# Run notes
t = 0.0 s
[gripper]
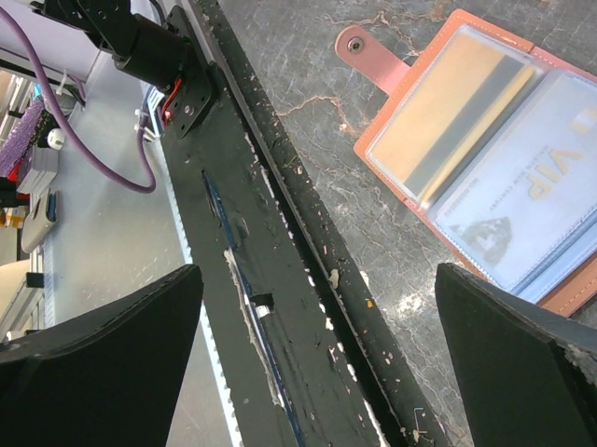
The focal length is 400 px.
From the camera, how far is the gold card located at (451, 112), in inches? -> 8.6
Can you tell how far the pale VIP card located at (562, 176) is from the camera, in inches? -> 6.7
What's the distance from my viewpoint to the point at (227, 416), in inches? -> 12.2
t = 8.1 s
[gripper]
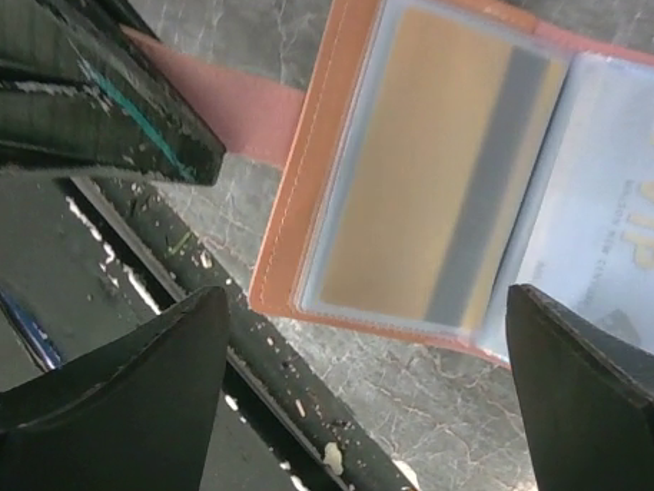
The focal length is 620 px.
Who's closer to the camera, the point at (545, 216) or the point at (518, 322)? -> point at (518, 322)
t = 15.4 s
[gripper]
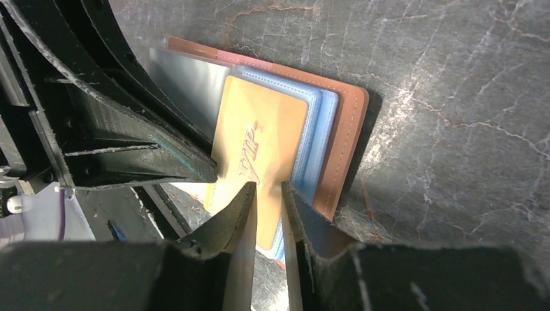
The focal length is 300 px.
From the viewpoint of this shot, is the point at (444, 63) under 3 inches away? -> No.
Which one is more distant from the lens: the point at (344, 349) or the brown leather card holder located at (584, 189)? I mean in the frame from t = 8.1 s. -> point at (344, 349)
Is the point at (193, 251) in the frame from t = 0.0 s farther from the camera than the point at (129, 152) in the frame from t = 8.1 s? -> Yes.
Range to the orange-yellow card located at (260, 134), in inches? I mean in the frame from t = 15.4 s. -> 6.1
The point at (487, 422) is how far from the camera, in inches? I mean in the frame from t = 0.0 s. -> 4.0
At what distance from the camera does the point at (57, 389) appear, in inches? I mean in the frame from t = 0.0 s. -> 2.8
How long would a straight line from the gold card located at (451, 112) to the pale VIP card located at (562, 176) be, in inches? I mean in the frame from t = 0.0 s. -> 2.8
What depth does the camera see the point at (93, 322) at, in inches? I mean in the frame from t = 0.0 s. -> 3.6
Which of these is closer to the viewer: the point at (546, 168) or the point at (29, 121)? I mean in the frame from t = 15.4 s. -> point at (546, 168)
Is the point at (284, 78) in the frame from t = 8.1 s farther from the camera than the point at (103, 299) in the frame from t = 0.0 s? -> No.
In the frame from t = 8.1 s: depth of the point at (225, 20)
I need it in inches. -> 9.5
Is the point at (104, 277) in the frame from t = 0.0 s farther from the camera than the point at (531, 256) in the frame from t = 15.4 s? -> Yes.
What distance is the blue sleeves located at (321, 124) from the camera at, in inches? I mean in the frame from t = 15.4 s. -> 5.4
